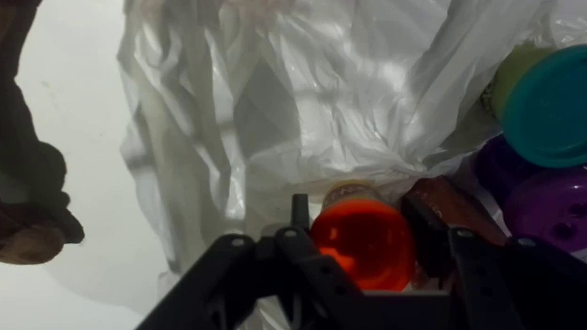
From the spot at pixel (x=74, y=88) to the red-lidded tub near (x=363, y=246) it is 7.5 inches.
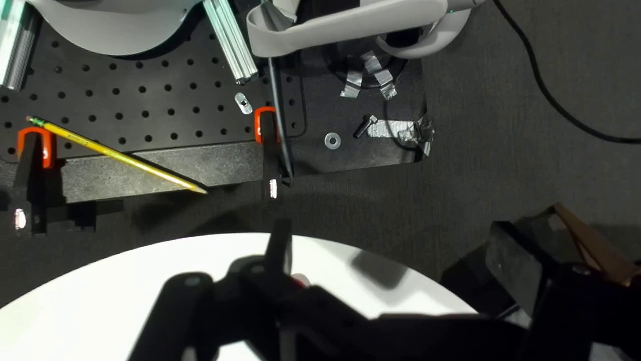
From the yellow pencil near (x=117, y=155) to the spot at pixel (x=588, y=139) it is 59.5 inches.
